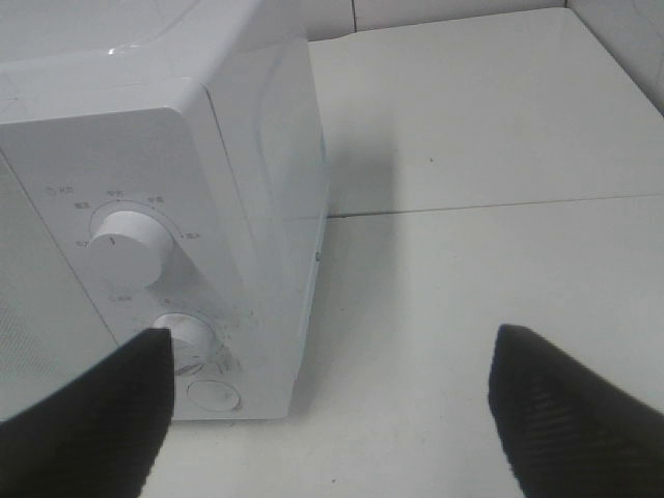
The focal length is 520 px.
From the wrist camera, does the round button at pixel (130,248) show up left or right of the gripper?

left

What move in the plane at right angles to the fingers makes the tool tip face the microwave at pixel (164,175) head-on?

left: 3.0 inches, then up: 0.4 inches

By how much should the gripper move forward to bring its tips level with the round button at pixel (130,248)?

5.1 inches

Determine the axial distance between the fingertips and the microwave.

5.3 inches

